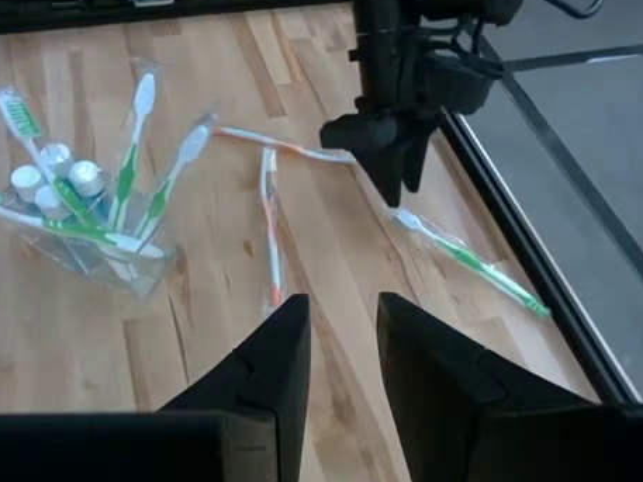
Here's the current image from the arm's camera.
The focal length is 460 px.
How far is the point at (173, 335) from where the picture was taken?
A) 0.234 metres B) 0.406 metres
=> B)
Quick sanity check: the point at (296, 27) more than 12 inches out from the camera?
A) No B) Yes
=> B)
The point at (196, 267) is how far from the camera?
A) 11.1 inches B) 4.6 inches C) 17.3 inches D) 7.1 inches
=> C)
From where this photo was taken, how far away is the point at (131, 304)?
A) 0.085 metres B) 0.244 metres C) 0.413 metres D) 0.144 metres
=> C)
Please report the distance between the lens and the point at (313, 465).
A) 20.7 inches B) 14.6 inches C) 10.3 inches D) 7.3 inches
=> B)
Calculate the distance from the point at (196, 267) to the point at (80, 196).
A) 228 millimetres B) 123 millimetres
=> B)
